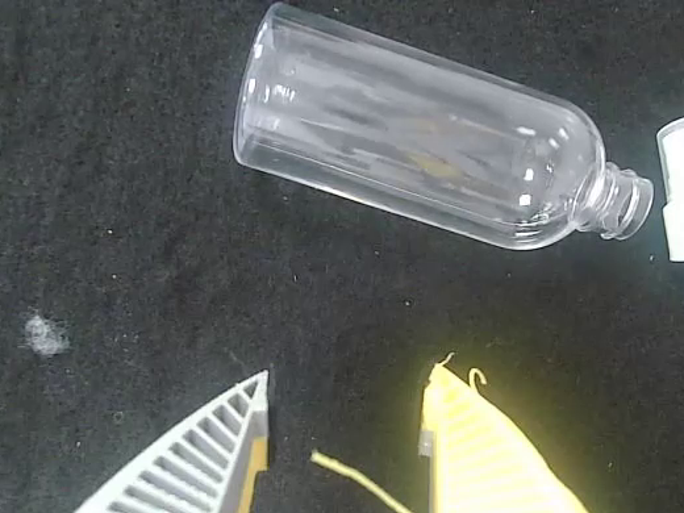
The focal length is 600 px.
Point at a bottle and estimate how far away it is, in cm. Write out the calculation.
Position in the image: (355, 115)
Edges: (243, 78), (649, 208)
Apparent size = √((649 − 243)² + (208 − 78)²) = 426 px
True size ≈ 11.5 cm
Depth = focal length × true size / apparent size = 600 × 11.5 / 426 = 16.2 cm
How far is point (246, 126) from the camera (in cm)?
15.4
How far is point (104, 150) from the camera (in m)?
0.175
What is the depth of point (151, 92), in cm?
17.9
